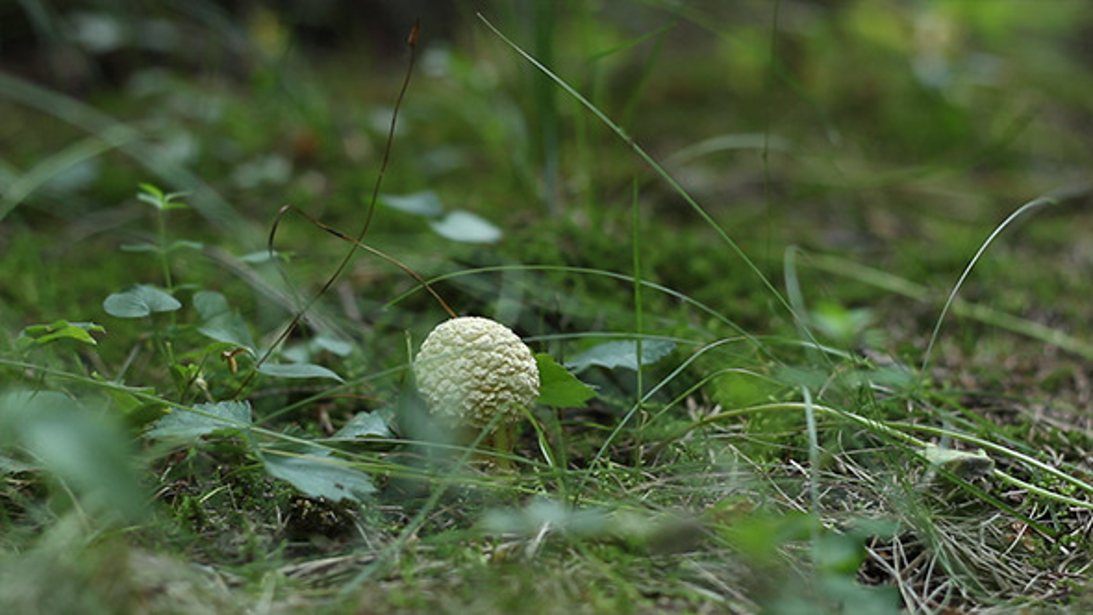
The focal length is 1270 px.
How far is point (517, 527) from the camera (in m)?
0.35
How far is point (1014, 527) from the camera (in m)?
0.40
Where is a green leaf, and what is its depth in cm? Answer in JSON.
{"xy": [319, 476], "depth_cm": 35.5}
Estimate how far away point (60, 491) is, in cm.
36.6
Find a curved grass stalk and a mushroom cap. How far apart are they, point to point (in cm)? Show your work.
Curved grass stalk: pixel (653, 165), depth ≈ 41.3 cm
Mushroom cap: pixel (477, 373), depth ≈ 39.2 cm
Offset across the image ≈ 8.7 cm
Depth offset = 41.3 - 39.2 = 2.1 cm
Straight-line distance = √(offset across the image² + depth offset²) = √(8.7² + 2.1²) = 8.9 cm
